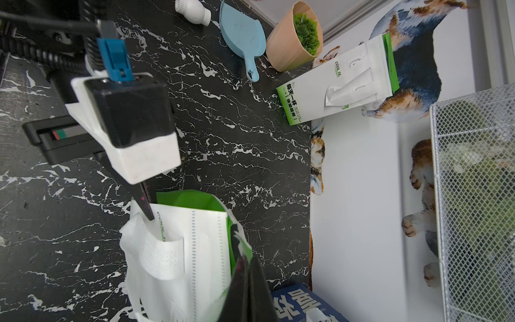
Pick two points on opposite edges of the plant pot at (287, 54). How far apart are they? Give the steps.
Physical size ≈ 13.4 cm
Edges: (277, 24), (315, 57)
Size in pixels = √((315 - 277)² + (57 - 24)²) = 50 px
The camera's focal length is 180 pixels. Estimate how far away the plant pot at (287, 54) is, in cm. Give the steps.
Depth = focal length · physical size / size in pixels = 180 · 13.4 / 50 = 48.2 cm
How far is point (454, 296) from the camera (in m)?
0.289
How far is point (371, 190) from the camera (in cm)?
50.7
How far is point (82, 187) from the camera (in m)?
0.280
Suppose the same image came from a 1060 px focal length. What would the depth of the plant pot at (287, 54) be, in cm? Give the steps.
Depth = focal length · physical size / size in pixels = 1060 · 13.4 / 50 = 284.1 cm
